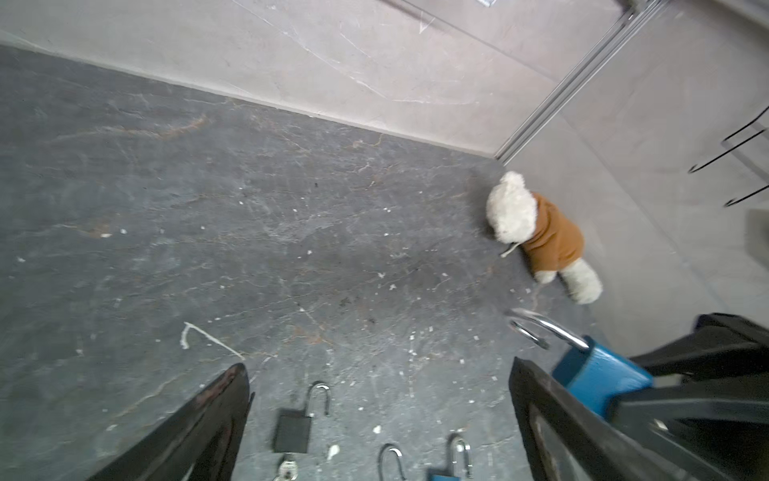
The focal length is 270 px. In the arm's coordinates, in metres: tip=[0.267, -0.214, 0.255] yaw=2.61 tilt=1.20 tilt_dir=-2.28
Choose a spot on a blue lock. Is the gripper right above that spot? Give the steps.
Blue lock: at (599, 374)
Spot straight below the gripper: (280, 439)
Offset right in the image ≈ 0.118 m
Offset up in the image ≈ 0.011 m
Image right, in the arm's axes = (cos(yaw), sin(yaw)) = (cos(2.61), sin(2.61)) = (-0.862, 0.507)
Image up, in the arm's axes = (-sin(yaw), cos(yaw)) = (-0.507, -0.862)
Move = offset right * image right + offset up * image up = 0.118 * (-0.862, 0.507) + 0.011 * (-0.507, -0.862) = (-0.107, 0.050) m
New position = tip + move = (0.267, -0.214) + (-0.107, 0.050) = (0.160, -0.164) m
Distance to move = sqrt((-0.107)^2 + 0.050^2) = 0.118 m
Lined up (within 0.02 m)? 0.118 >= 0.02, so no
